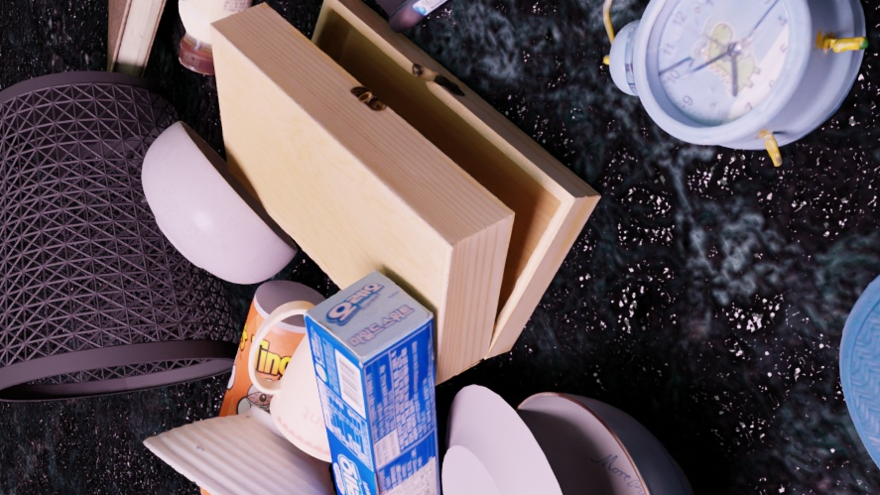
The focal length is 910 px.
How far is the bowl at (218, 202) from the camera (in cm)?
69.6
